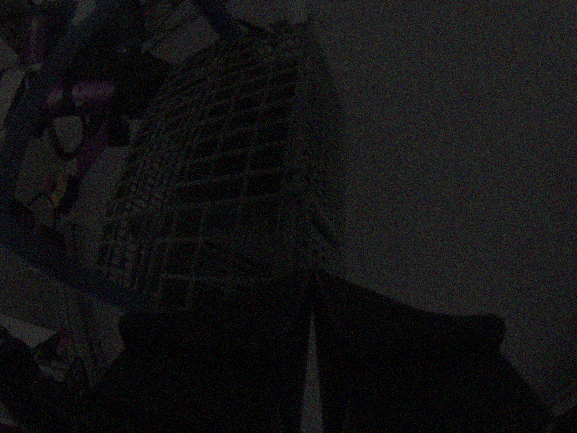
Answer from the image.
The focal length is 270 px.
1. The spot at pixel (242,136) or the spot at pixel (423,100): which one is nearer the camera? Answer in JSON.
{"result": "spot at pixel (242,136)"}
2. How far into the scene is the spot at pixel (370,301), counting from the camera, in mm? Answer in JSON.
{"result_mm": 66}
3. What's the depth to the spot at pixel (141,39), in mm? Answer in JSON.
{"result_mm": 612}
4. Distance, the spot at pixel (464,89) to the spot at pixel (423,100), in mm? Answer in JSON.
{"result_mm": 52}
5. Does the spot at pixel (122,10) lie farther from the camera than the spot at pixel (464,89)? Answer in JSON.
{"result": true}
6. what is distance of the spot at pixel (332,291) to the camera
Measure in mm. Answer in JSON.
{"result_mm": 73}
